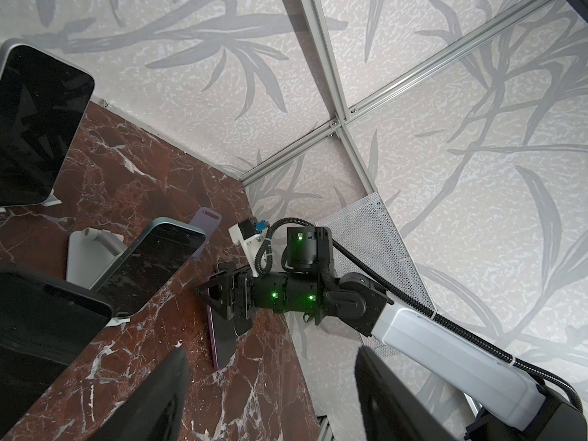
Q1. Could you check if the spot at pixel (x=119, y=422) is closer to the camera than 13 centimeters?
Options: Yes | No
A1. Yes

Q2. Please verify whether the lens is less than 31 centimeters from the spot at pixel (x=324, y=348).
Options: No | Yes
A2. No

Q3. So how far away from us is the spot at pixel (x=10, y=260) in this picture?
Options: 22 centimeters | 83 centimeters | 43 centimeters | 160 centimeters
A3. 22 centimeters

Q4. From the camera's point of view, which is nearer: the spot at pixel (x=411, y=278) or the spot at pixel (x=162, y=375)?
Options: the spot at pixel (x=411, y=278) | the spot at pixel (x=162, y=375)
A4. the spot at pixel (x=162, y=375)

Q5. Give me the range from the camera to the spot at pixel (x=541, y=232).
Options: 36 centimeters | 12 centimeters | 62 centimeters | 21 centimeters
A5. 62 centimeters

